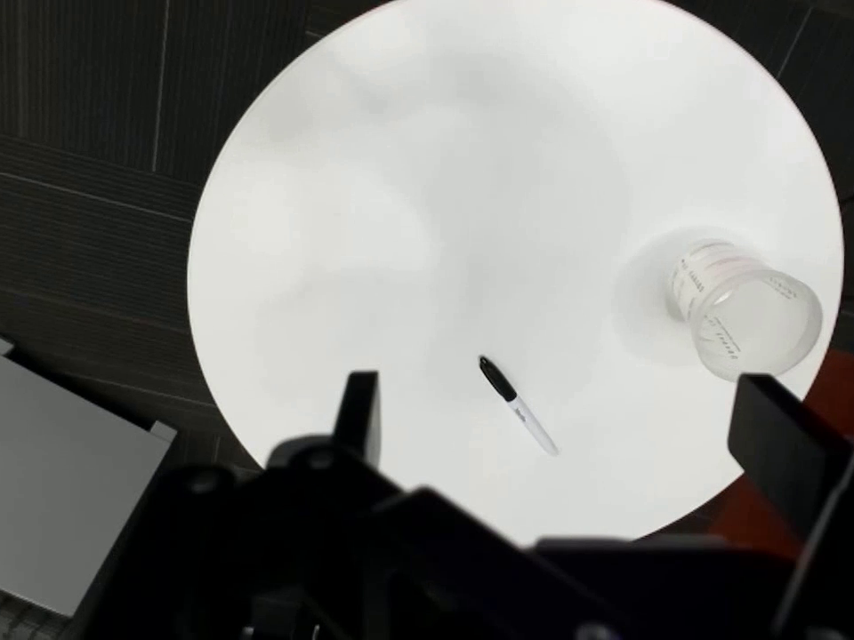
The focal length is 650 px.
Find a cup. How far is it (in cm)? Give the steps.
Location: (751, 312)
Opposite edges: (668, 280), (807, 354)
Size in the image = √((807 − 668)² + (354 − 280)²) = 157 px
Physical size ≈ 12.1 cm
Distance from the camera = focal length × physical size / size in the image = 650 × 12.1 / 157 = 50.1 cm
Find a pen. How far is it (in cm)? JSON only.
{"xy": [519, 406], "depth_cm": 65.7}
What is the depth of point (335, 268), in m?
0.595
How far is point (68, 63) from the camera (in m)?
1.176
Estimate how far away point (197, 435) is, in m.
1.530
